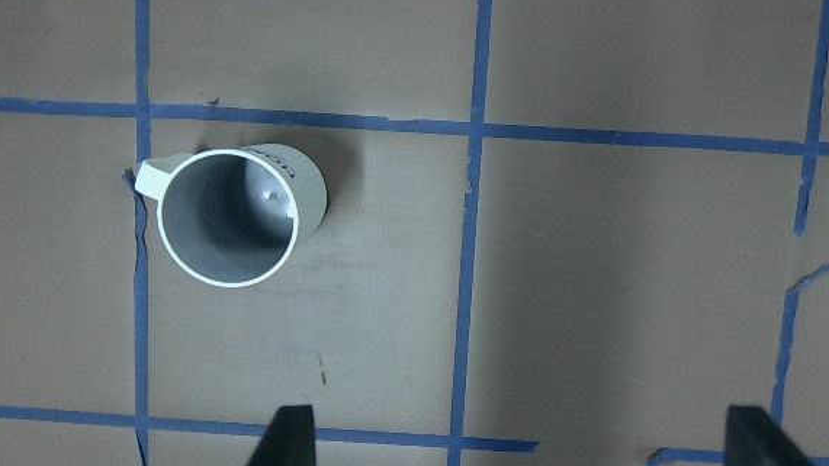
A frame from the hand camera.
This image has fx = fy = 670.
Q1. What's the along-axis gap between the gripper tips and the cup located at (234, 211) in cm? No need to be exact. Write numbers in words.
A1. thirty-three centimetres

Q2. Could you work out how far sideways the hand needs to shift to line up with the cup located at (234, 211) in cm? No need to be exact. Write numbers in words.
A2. eighteen centimetres left

